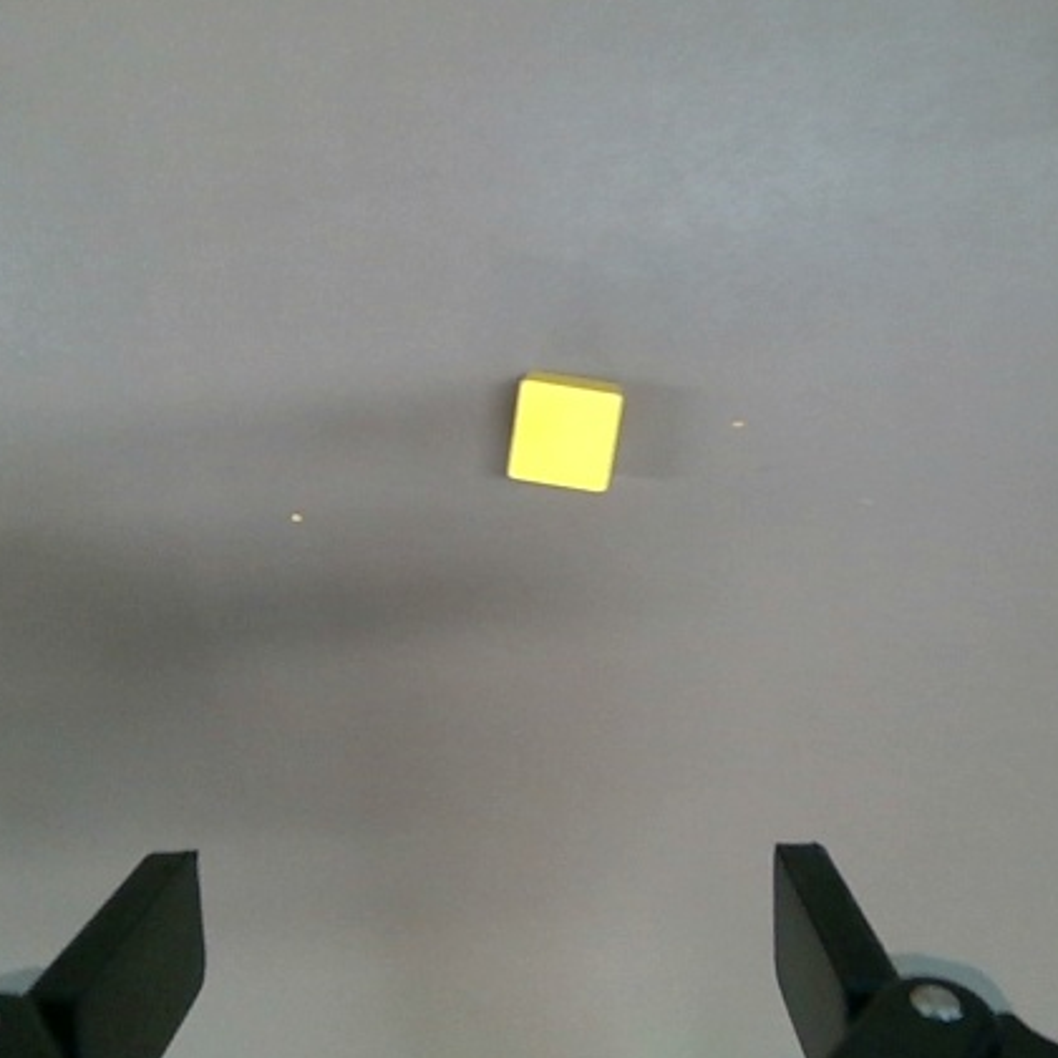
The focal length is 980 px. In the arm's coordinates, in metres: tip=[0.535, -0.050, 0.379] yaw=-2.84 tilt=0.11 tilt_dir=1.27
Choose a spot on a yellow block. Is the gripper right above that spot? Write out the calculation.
Yellow block: at (565, 424)
Going straight down, the gripper lands at: (570, 477)
Gap right in the image ≈ 0.000 m
Gap up in the image ≈ 0.034 m
Image right, in the arm's axes = (cos(yaw), sin(yaw)) = (cos(-2.84), sin(-2.84)) = (-0.955, -0.297)
Image up, in the arm's axes = (-sin(yaw), cos(yaw)) = (0.297, -0.955)
Move = gap right * image right + gap up * image up = 0.000 * (-0.955, -0.297) + 0.034 * (0.297, -0.955) = (0.010, -0.032) m
New position = tip + move = (0.535, -0.050) + (0.010, -0.032) = (0.545, -0.082) m
Distance to move = sqrt(0.010^2 + (-0.032)^2) = 0.034 m
Lined up (within 0.02 m)? 0.034 >= 0.02, so no
